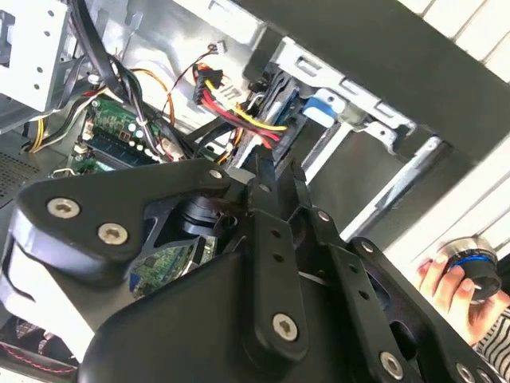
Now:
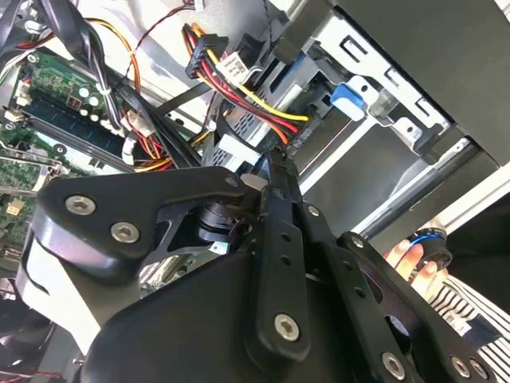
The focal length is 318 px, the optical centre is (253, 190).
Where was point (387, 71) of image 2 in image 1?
[341, 81]
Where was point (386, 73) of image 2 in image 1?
[341, 84]
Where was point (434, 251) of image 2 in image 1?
[479, 274]
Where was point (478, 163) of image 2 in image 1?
[451, 159]
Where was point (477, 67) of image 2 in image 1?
[422, 71]
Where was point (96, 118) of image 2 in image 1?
[141, 148]
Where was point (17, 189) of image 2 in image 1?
hidden
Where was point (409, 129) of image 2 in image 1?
[382, 133]
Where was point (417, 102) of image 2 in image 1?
[376, 106]
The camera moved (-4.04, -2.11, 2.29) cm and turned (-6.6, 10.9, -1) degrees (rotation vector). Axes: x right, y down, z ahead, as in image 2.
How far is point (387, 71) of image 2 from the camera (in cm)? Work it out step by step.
Match in image 1: (341, 81)
Lens distortion: small
With the camera's turn undone = (341, 81) rotated by (6.6, -10.9, 1) degrees = (283, 44)
Parallax in x = 283 − 387 = -104 px
Pixels from centre = 283 − 253 = 30 px
Depth = (focal length × move right − pixels from centre × move ahead) / parallax = (318 × (-4.04) − 30 × 2.29) / (-104) = (-1284.72 − 68.7) / (-104) = -1353.42 / (-104) = 13.0 cm
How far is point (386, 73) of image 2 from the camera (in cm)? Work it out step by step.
Match in image 1: (341, 84)
Lens distortion: small
With the camera's turn undone = (341, 84) rotated by (6.6, -10.9, 1) degrees = (283, 47)
Parallax in x = 283 − 386 = -103 px
Pixels from centre = 283 − 253 = 30 px
Depth = (focal length × move right − pixels from centre × move ahead) / parallax = (318 × (-4.04) − 30 × 2.29) / (-103) = (-1284.72 − 68.7) / (-103) = -1353.42 / (-103) = 13.1 cm
